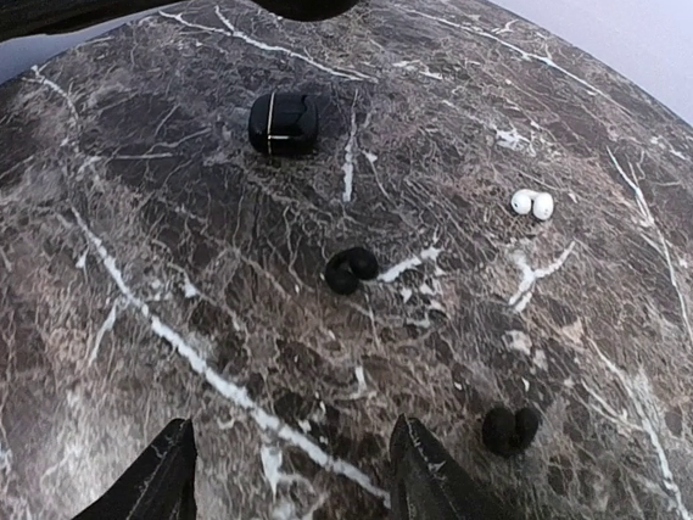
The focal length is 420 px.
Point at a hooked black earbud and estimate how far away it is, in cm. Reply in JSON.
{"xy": [361, 263], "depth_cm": 20.3}
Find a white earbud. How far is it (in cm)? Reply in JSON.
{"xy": [542, 203], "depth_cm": 21.7}
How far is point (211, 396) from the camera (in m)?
0.174
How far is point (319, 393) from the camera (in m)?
0.173
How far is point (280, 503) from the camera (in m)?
0.144
